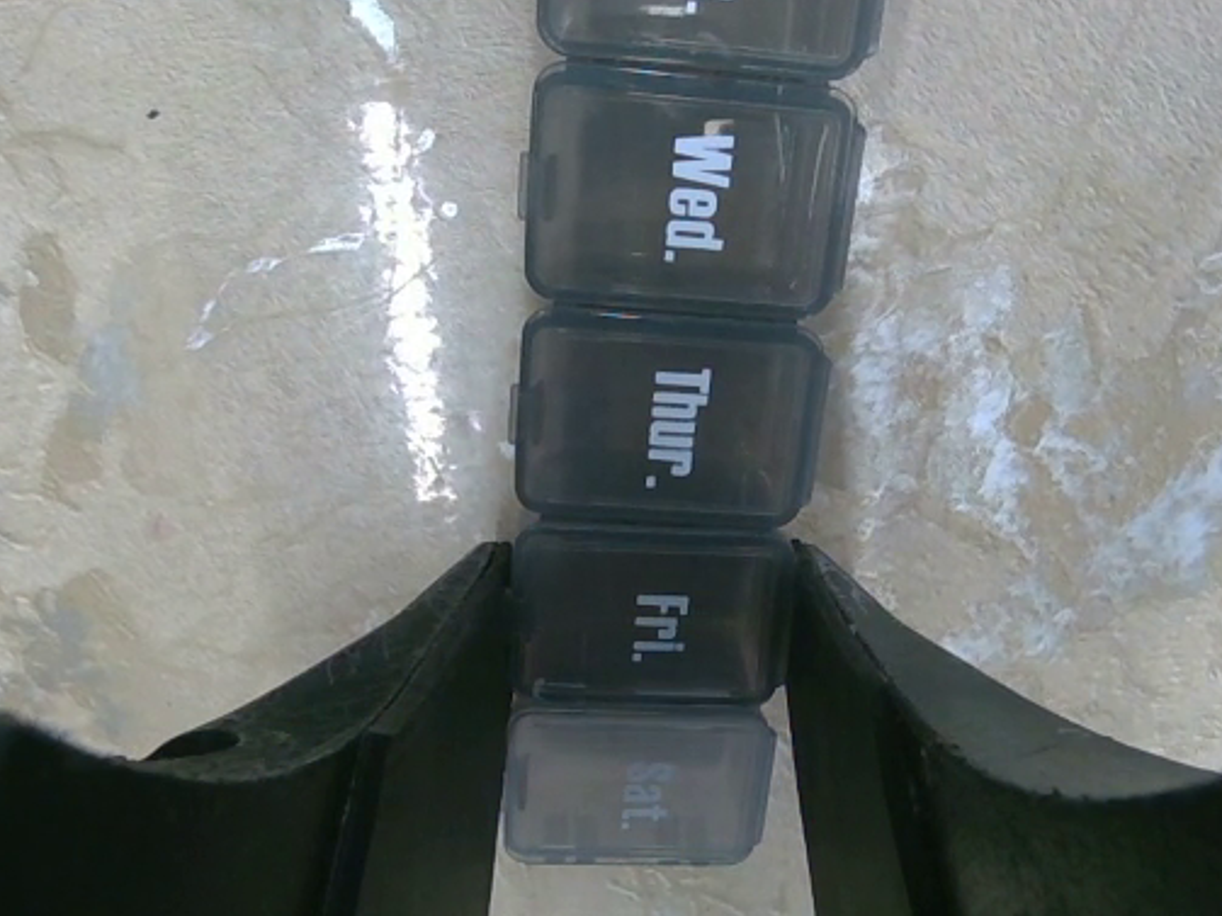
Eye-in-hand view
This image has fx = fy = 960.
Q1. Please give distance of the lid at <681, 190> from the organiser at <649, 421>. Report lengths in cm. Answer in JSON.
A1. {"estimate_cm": 2.9}

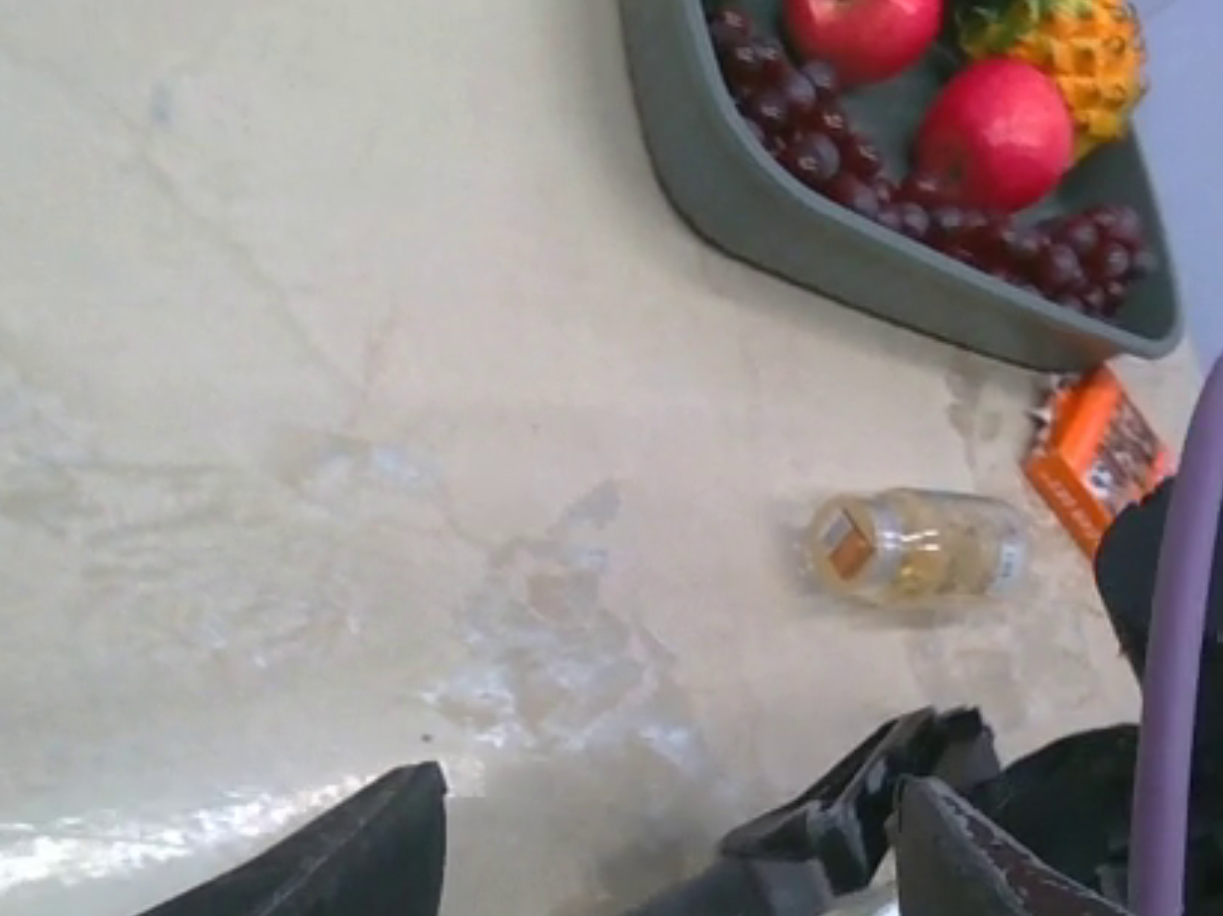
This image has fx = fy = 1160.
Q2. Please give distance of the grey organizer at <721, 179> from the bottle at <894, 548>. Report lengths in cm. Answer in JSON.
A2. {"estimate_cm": 16.4}

